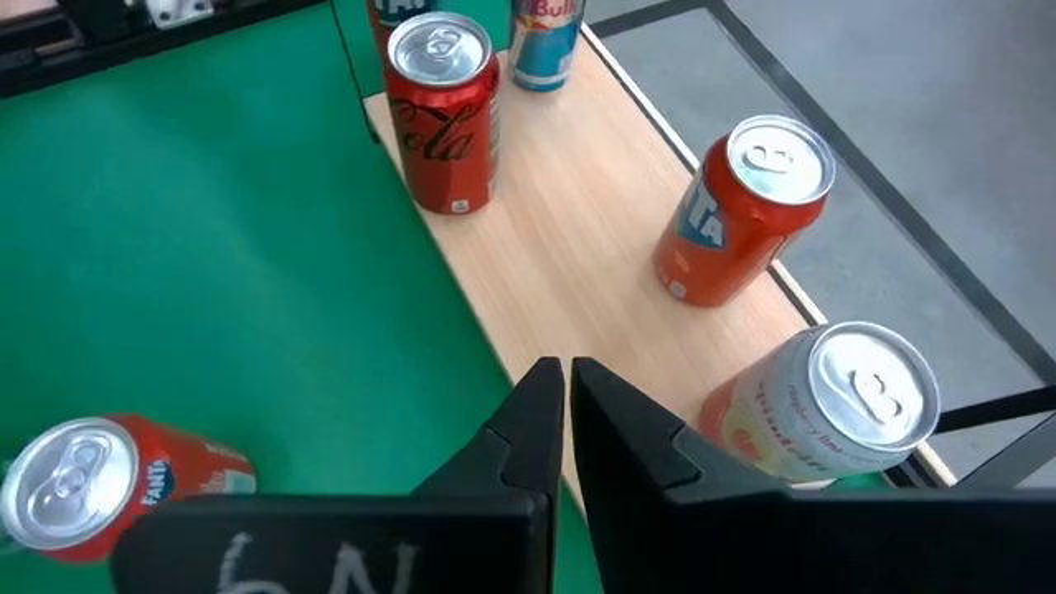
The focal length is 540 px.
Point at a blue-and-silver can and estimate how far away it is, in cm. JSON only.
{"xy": [537, 75], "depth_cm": 41.3}
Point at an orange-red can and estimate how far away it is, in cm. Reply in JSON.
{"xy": [753, 200], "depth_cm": 25.8}
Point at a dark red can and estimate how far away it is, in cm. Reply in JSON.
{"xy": [441, 76], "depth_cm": 27.6}
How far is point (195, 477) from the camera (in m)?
0.27
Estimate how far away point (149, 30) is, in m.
0.48
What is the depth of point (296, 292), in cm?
40.2
